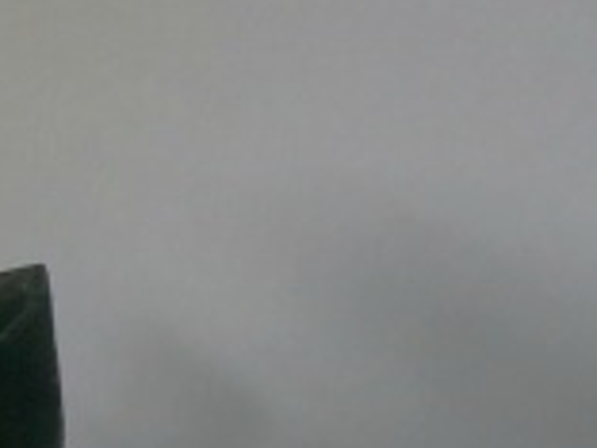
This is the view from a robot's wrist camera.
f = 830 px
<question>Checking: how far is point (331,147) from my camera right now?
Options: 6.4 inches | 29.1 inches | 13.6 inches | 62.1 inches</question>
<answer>6.4 inches</answer>
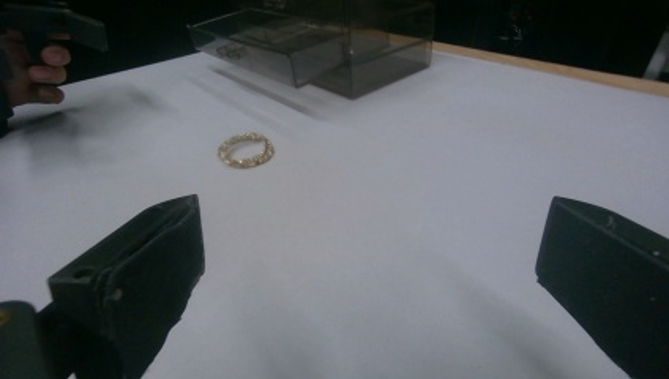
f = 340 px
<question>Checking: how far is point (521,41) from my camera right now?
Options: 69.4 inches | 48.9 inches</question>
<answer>69.4 inches</answer>
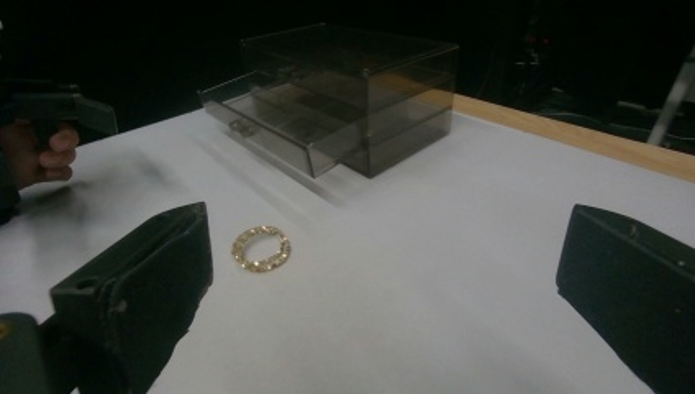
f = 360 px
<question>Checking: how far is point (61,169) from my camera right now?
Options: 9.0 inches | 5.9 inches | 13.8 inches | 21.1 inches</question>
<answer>13.8 inches</answer>
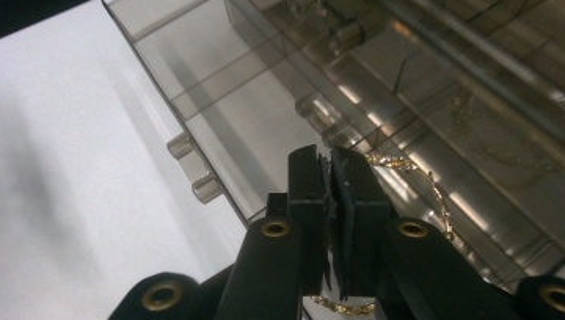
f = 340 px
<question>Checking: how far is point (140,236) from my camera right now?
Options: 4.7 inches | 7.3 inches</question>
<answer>7.3 inches</answer>
